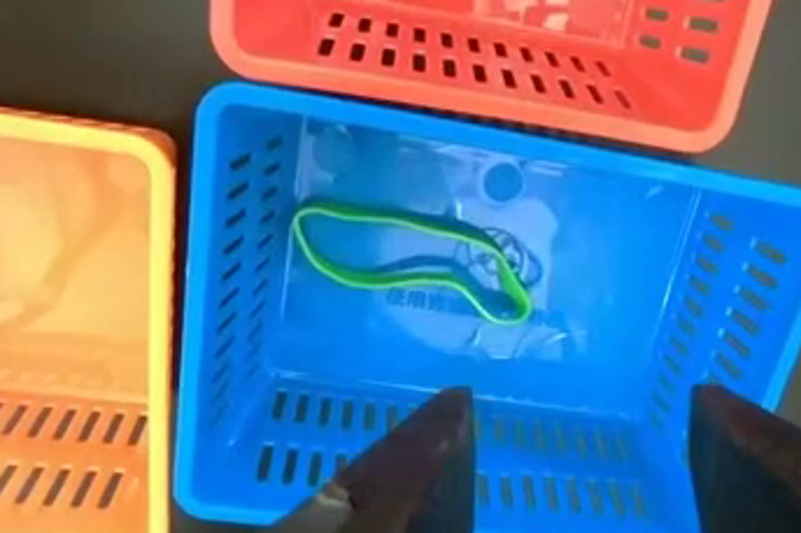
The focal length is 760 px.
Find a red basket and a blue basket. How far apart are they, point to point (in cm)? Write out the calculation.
Red basket: at (550, 5), depth ≈ 20.8 cm
Blue basket: at (674, 257), depth ≈ 24.6 cm
Difference across the image ≈ 7.9 cm
Depth difference = 24.6 - 20.8 = 3.8 cm
Distance = √(difference across the image² + depth difference²) = √(7.9² + 3.8²) = 8.8 cm
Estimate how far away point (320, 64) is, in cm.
15.8
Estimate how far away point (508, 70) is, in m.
0.184
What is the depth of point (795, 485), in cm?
7.4
